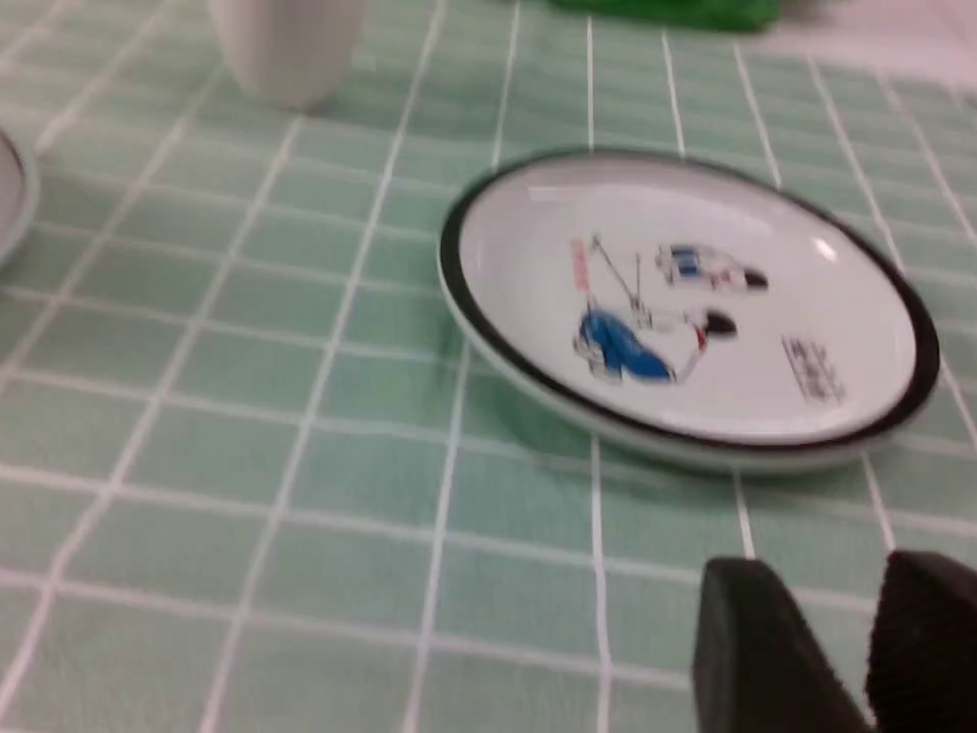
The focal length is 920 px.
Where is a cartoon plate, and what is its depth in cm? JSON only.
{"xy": [687, 295], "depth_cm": 37.3}
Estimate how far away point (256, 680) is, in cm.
23.0
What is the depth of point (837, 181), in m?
0.479
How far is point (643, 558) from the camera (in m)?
0.277
